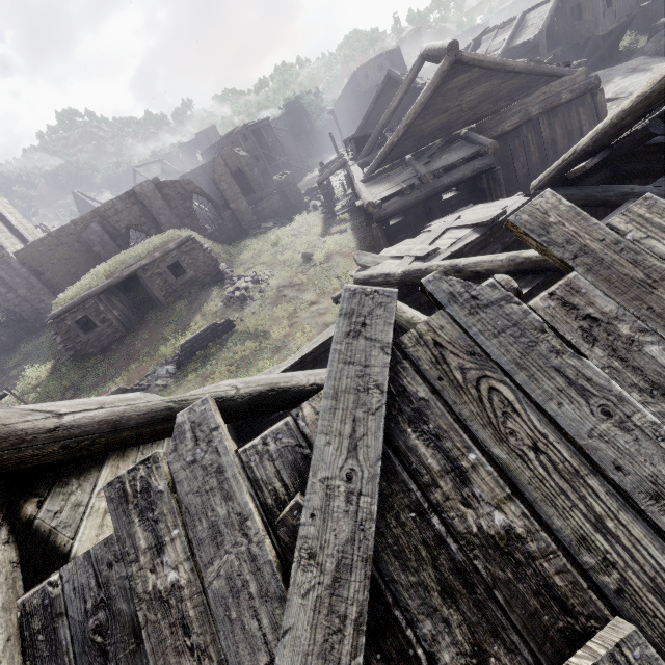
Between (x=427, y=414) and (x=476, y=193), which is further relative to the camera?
(x=476, y=193)

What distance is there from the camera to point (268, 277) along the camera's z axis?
57.7 feet

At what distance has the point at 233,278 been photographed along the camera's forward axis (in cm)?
1841

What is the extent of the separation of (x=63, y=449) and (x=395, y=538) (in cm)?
238

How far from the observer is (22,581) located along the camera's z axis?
219cm

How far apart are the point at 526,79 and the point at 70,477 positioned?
16948 mm

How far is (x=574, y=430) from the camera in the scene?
1.71 metres

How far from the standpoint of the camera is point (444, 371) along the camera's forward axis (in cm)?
198

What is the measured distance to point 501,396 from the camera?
6.11ft

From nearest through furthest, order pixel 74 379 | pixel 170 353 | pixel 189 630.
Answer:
1. pixel 189 630
2. pixel 170 353
3. pixel 74 379

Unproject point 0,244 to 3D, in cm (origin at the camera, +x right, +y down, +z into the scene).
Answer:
(-2103, -556, 2106)

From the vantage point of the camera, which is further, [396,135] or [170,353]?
[170,353]

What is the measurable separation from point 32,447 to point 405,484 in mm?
2479

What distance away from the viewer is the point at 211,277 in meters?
19.7

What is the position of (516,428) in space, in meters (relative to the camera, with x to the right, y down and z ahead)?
(0.99, 0.52, 1.78)

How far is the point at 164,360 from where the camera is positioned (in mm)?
15719

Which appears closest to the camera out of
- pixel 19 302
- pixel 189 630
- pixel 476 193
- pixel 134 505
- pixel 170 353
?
pixel 189 630

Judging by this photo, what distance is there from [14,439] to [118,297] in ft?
63.2

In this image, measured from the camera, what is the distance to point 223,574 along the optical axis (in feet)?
5.63

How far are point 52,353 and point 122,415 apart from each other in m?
23.1

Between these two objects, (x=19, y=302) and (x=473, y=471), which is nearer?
(x=473, y=471)

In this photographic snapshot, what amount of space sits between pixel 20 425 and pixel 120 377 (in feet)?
52.2

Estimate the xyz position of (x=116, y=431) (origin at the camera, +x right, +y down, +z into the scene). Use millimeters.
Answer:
(-1703, 784, 2627)
